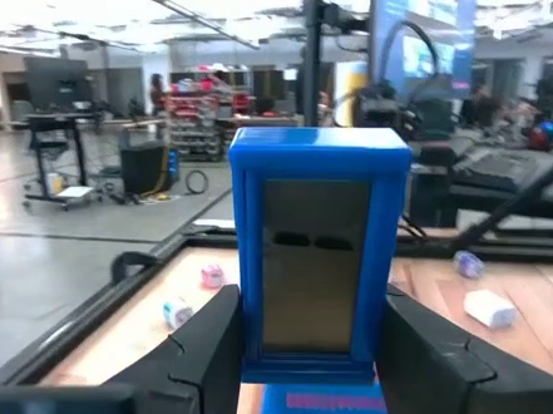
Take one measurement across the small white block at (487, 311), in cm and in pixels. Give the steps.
Actual size ≈ 4.3 cm
Endpoints: (482, 322), (497, 294)
Apparent size = sqrt((497 - 482)^2 + (322 - 294)^2) = 32 px
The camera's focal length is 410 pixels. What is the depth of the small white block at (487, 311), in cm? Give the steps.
Distance from the camera = focal length * actual size / apparent size = 410 * 4.3 / 32 = 55.1 cm
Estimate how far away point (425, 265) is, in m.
0.696
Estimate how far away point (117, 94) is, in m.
4.942
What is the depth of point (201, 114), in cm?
496.1
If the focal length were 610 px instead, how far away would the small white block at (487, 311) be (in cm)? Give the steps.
Distance from the camera = focal length * actual size / apparent size = 610 * 4.3 / 32 = 82.0 cm
